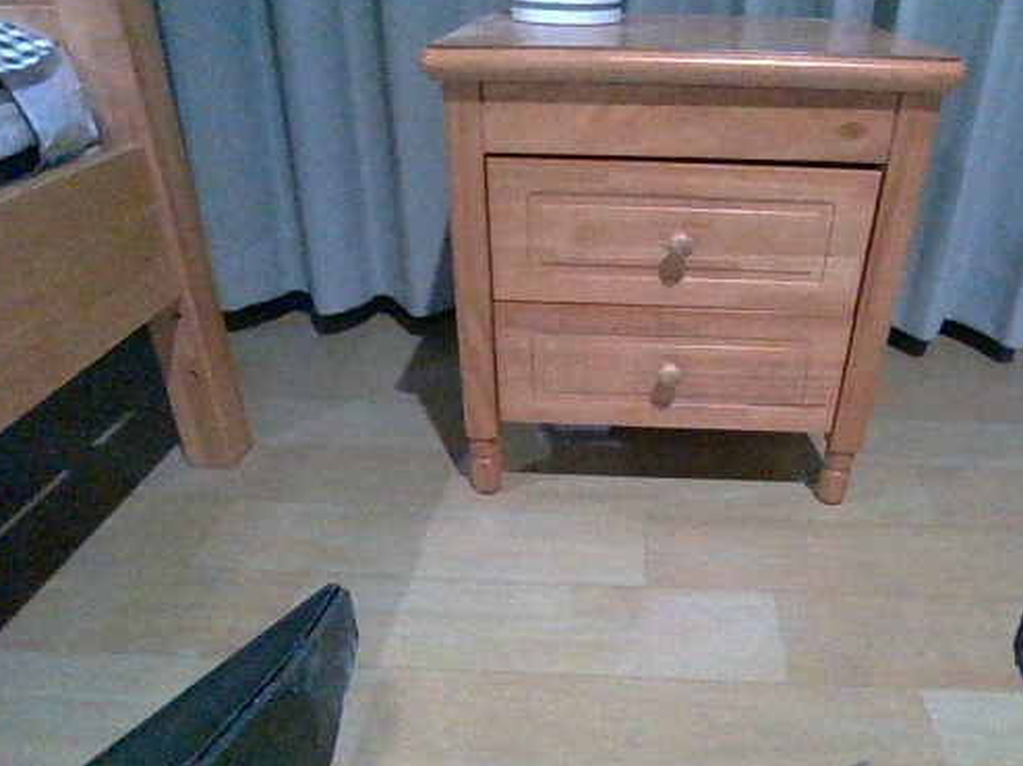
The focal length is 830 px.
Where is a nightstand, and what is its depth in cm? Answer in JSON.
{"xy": [688, 189], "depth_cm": 76.0}
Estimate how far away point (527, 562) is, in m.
0.875
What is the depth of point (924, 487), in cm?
100.7
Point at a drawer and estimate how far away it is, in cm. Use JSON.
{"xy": [582, 230], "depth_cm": 77.7}
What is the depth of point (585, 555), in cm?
88.7
